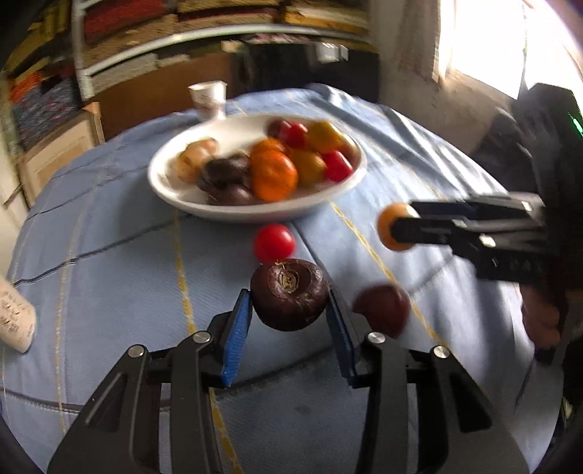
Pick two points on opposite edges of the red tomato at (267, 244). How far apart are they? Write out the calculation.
Physical size: about 3.1 cm
Edge pixels: (253, 248), (293, 237)
Size in pixels = sqrt((293 - 253)^2 + (248 - 237)^2) = 41 px
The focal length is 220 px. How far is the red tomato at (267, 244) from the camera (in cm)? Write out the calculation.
Distance = focal length * physical size / size in pixels = 220 * 3.1 / 41 = 16.6 cm
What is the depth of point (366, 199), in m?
0.237
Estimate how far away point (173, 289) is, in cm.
15.8
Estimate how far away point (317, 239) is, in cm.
19.5
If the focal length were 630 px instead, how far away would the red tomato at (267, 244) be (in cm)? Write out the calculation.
Distance = focal length * physical size / size in pixels = 630 * 3.1 / 41 = 47.6 cm
